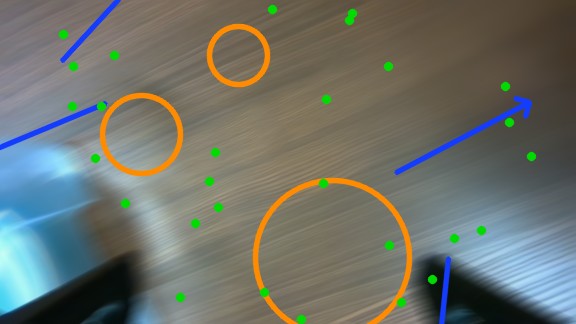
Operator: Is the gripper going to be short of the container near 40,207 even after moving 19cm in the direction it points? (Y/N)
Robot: N.
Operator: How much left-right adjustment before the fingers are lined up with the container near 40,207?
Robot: Left: 20.8cm.
